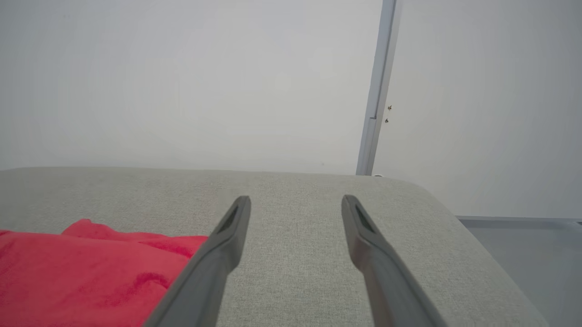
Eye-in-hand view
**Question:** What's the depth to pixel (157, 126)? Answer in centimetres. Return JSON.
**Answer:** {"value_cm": 63.6}

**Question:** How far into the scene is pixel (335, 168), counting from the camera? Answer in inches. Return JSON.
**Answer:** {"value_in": 27.1}

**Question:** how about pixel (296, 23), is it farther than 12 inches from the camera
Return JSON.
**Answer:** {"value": true}

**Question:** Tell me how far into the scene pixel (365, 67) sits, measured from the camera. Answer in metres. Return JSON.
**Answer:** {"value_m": 0.570}

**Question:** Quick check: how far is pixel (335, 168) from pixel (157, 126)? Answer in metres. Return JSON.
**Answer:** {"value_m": 0.530}

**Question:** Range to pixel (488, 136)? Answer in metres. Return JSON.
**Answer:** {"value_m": 0.697}

